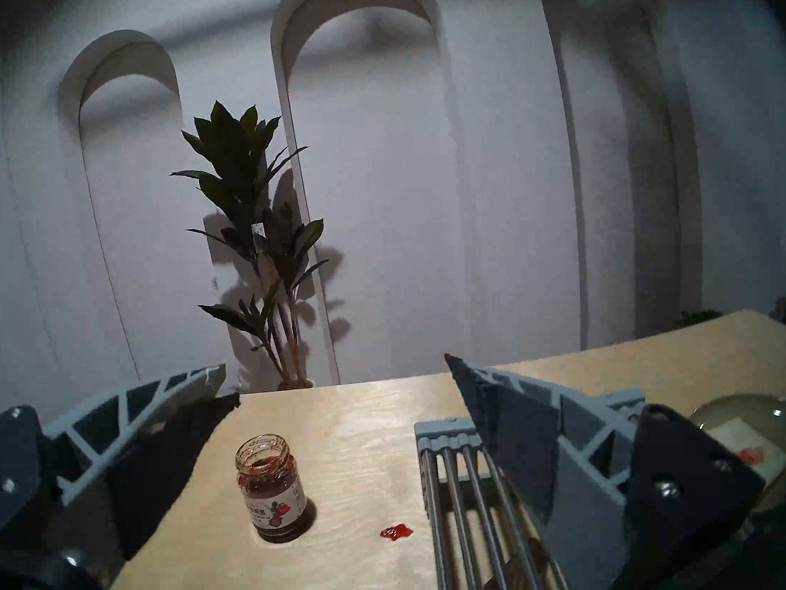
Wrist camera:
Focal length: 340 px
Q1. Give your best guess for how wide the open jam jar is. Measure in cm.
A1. 5

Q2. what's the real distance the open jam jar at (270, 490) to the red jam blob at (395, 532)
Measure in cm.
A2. 12

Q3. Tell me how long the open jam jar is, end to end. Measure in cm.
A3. 10

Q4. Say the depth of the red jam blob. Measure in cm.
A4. 29

